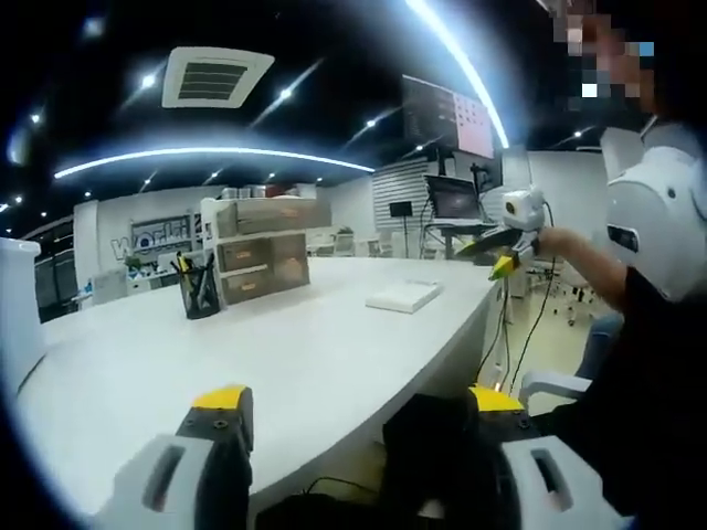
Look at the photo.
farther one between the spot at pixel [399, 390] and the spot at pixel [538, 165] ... spot at pixel [538, 165]
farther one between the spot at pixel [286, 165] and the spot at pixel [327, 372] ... spot at pixel [286, 165]
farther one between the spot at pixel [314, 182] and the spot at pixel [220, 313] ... spot at pixel [314, 182]
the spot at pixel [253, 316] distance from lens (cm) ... 38
